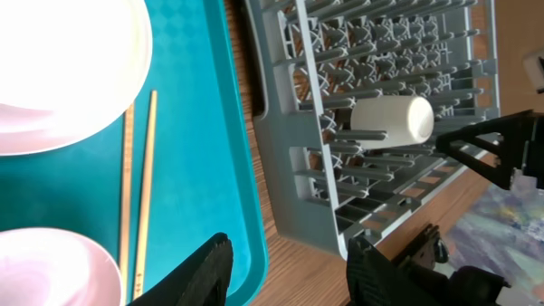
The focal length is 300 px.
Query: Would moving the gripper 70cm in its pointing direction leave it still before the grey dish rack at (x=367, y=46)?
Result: No
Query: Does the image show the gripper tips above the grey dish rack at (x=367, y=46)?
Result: No
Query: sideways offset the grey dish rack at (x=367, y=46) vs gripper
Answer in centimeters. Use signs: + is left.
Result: -8.7
